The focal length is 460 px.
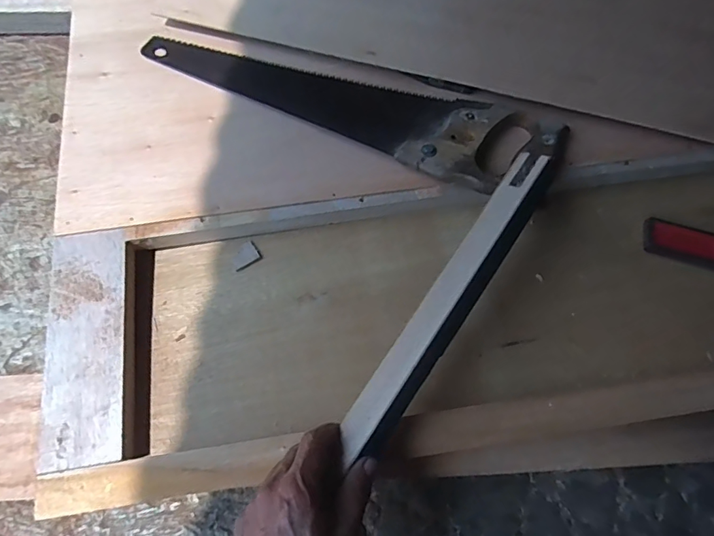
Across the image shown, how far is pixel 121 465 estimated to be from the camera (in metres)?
0.42

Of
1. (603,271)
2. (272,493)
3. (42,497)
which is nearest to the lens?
(272,493)

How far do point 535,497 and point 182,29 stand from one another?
26.90 inches

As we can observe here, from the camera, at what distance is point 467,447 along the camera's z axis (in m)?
0.44

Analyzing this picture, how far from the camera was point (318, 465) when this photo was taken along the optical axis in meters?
0.35

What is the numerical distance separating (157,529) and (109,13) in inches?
24.78

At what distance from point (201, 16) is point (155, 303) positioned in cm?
36.2

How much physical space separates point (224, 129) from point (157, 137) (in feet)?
0.26

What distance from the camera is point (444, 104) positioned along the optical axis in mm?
541

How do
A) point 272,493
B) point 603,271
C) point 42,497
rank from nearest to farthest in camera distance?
point 272,493 < point 42,497 < point 603,271

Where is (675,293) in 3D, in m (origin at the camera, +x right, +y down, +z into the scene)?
(0.347, 0.027, 0.504)

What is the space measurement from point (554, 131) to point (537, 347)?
23.9cm

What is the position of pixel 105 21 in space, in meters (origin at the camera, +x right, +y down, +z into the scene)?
(-0.327, -0.321, 0.601)

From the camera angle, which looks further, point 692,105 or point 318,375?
point 692,105

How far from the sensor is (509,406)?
0.44 metres

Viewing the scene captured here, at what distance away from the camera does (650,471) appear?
0.49 meters

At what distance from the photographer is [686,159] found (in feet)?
1.72

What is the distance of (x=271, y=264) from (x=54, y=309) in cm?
22.4

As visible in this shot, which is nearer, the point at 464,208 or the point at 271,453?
the point at 271,453

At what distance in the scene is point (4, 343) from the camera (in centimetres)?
54.6

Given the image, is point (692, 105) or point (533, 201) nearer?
point (533, 201)

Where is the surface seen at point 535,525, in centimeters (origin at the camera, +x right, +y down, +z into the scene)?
(18.4, 26.4, 47.5)

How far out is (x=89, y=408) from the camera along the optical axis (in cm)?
44.4
